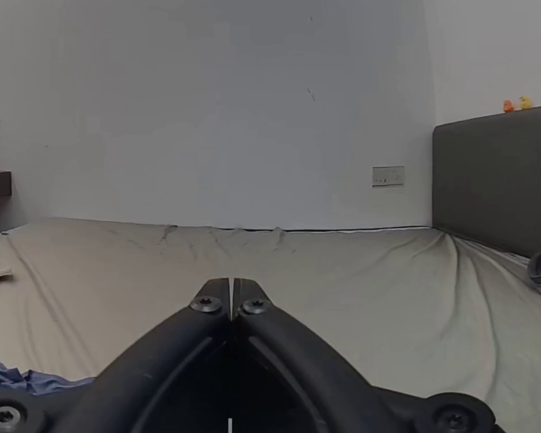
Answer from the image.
[request] Give me the range from the camera to pixel x=381, y=293.
[reply] About 0.84 m.
[request] Give me the range from the camera to pixel x=270, y=322.
[reply] About 0.09 m.
[request] Give me the range from the camera to pixel x=334, y=101.
[reply] About 1.49 m.
[request] Give me the range from the camera to pixel x=375, y=308.
[reply] About 0.76 m.
[request] Give me the range from the camera to pixel x=174, y=151.
[reply] About 1.48 m.
